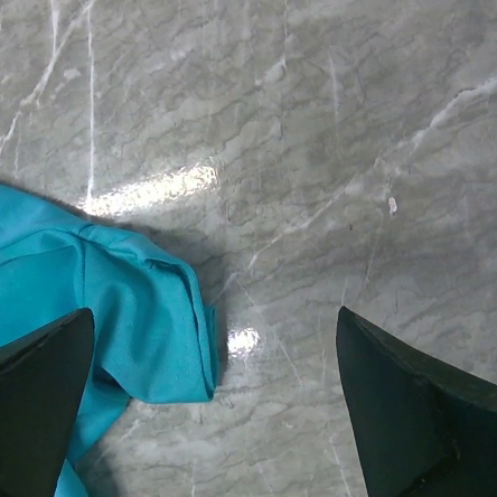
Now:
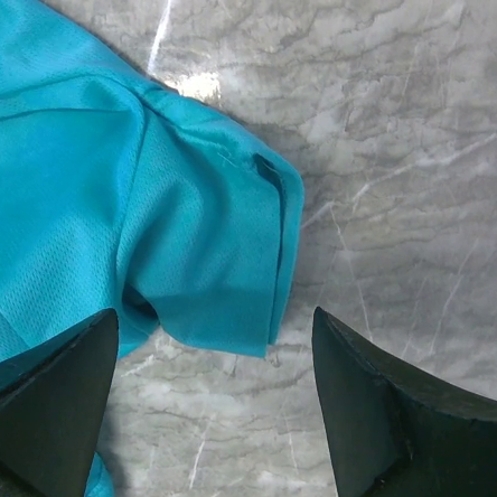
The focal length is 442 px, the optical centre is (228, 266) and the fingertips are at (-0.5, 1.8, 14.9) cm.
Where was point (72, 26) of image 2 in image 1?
[28, 198]
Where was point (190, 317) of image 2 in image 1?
[147, 380]
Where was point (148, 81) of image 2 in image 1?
[82, 222]
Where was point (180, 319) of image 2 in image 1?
[139, 383]
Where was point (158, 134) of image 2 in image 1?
[94, 256]
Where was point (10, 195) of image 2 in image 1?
[7, 317]
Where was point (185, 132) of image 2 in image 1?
[112, 250]
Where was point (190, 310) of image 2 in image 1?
[146, 375]
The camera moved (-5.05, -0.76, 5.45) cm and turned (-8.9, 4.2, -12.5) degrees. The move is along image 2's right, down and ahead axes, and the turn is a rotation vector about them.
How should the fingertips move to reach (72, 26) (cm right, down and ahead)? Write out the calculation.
Match in image 1: (28, 198)
Lens distortion: small
With the camera's turn undone = (28, 198) rotated by (8.9, -4.2, 12.5) degrees = (7, 72)
Shift in x = 7 - 72 = -65 px
Pixels from centre = 7 - 228 = -221 px
Depth = (focal length * move right - pixels from centre * move ahead) / shift = (442 * (-5.05) - (-221) * 5.45) / (-65) = (-2232.1 - (-1204.45)) / (-65) = -1027.65 / (-65) = 15.8 cm
Right of the camera = (x - centre x) * depth / focal length = (72 - 228) * 15.8 / 442 = -5.6 cm
Down from the camera = (y - centre y) * depth / focal length = (26 - 266) * 15.8 / 442 = -8.6 cm
From the fingertips = (right, down, depth) - fingertips = (-5.6, -8.6, 15.8) - (-0.5, 1.8, 14.9) = (-5.1, -10.4, 0.9) cm
Between the fingers? no
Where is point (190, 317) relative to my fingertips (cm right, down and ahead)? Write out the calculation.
Match in image 1: (147, 380)
Lens distortion: small
With the camera's turn undone = (147, 380) rotated by (8.9, -4.2, 12.5) degrees = (100, 288)
Shift in x = 100 - 190 = -90 px
Pixels from centre = 100 - 228 = -128 px
Depth = (focal length * move right - pixels from centre * move ahead) / shift = (442 * (-5.05) - (-128) * 5.45) / (-90) = (-2232.1 - (-697.6)) / (-90) = -1534.5 / (-90) = 17.1 cm
Right of the camera = (x - centre x) * depth / focal length = (190 - 228) * 17.1 / 442 = -1.5 cm
Down from the camera = (y - centre y) * depth / focal length = (317 - 266) * 17.1 / 442 = 2.0 cm
From the fingertips = (right, down, depth) - fingertips = (-1.5, 2.0, 17.1) - (-0.5, 1.8, 14.9) = (-1.0, 0.2, 2.2) cm
Between the fingers? maybe
